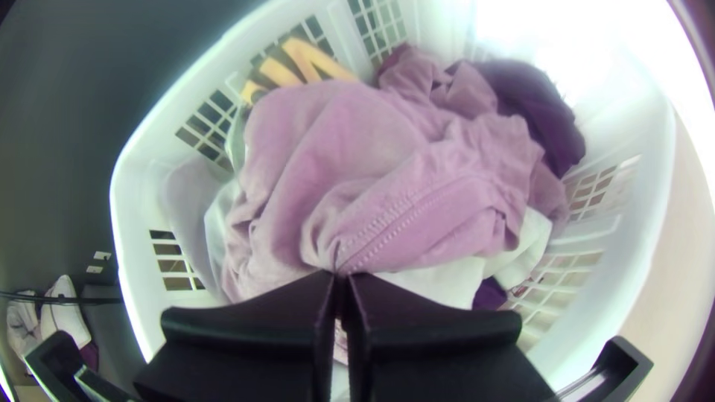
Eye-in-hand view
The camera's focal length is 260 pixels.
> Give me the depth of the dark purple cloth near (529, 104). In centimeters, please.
22.7
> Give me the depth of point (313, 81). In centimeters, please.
19.4
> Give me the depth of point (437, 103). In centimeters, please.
25.6
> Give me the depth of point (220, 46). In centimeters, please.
21.9
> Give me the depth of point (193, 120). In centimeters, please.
25.9
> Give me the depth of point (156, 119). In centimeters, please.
22.6
